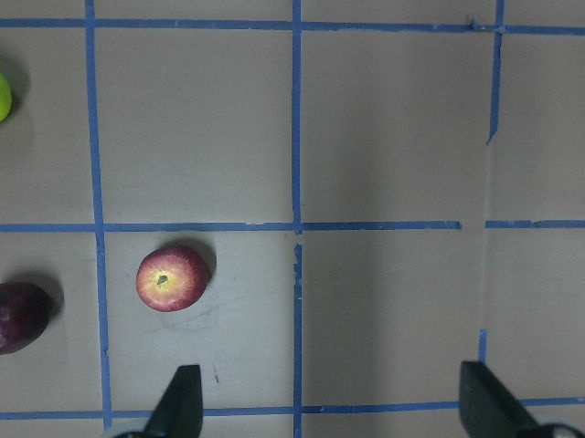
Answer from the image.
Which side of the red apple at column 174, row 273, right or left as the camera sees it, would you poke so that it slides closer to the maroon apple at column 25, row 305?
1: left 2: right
2: right

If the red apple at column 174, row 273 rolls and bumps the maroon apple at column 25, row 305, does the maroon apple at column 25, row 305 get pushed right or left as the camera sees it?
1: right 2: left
2: left

